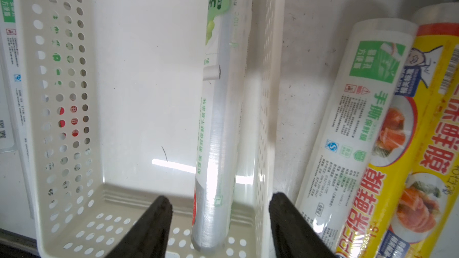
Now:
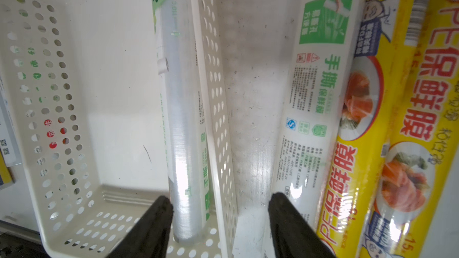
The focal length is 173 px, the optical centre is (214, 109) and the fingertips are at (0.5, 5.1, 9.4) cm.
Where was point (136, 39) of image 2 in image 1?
[173, 37]
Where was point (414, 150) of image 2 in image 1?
[431, 181]
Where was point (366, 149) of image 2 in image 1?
[392, 176]
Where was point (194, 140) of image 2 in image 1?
[232, 150]
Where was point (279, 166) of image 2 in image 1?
[313, 183]
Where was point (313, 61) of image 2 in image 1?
[363, 94]
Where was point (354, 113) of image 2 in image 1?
[386, 143]
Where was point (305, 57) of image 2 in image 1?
[355, 88]
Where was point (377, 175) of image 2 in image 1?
[399, 199]
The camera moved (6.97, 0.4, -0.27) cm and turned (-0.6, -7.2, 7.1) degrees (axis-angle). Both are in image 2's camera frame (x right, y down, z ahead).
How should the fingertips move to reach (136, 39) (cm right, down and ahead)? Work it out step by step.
Match in image 1: (173, 37)
Lens distortion: small
Corrected for the turn = (173, 37) rotated by (0.6, 7.2, -7.1) degrees = (187, 41)
Disparity in x = 187 - 136 = 51 px
Pixels from centre = 187 - 214 = -27 px
Depth = (focal length * move right - pixels from centre * move ahead) / disparity = (173 * 6.97 - (-27) * (-0.27)) / 51 = (1205.81 - 7.29) / 51 = 1198.52 / 51 = 23.5 cm
Right of the camera ≈ -10.7 cm
Down from the camera ≈ -8.9 cm
From the fingertips = (right, down, depth) - fingertips = (-10.7, -8.9, 23.5) - (0.5, 5.1, 9.4) = (-11.2, -14.0, 14.1) cm
Between the fingers? no
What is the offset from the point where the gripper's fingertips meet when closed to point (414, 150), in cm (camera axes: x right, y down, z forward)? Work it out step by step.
Match in image 1: (431, 181)
Lens distortion: small
Corrected for the turn = (431, 181) rotated by (0.6, 7.2, -7.1) degrees = (506, 159)
Disparity in x = 506 - 414 = 92 px
Pixels from centre = 506 - 214 = 292 px
Depth = (focal length * move right - pixels from centre * move ahead) / disparity = (173 * 6.97 - 292 * (-0.27)) / 92 = (1205.81 - (-78.84)) / 92 = 1284.65 / 92 = 14.0 cm
Right of the camera = (x - centre x) * depth / focal length = (414 - 214) * 14.0 / 173 = 16.2 cm
Down from the camera = (y - centre y) * depth / focal length = (150 - 109) * 14.0 / 173 = 3.3 cm
From the fingertips = (right, down, depth) - fingertips = (16.2, 3.3, 14.0) - (0.5, 5.1, 9.4) = (15.7, -1.8, 4.6) cm
Between the fingers? no
